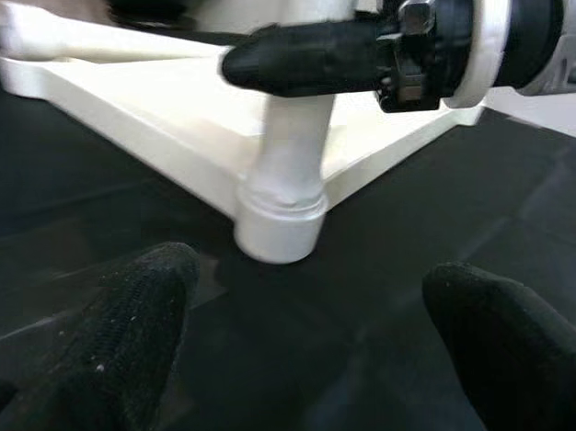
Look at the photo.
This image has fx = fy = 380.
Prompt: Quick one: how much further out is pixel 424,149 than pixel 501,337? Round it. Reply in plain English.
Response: Pixel 424,149 is farther by 14 inches.

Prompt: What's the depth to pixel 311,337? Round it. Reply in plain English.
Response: Estimated at 7 inches.

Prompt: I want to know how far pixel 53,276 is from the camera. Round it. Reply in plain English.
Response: Approximately 8 inches.

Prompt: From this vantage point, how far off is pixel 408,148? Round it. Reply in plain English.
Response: That's 15 inches.

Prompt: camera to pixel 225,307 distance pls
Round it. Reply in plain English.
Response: About 8 inches from the camera.

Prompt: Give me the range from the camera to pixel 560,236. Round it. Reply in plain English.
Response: It's 13 inches away.

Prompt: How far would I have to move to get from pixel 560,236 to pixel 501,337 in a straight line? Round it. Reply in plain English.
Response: Around 12 inches, point to point.

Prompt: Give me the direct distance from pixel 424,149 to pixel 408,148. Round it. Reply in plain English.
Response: roughly 2 inches

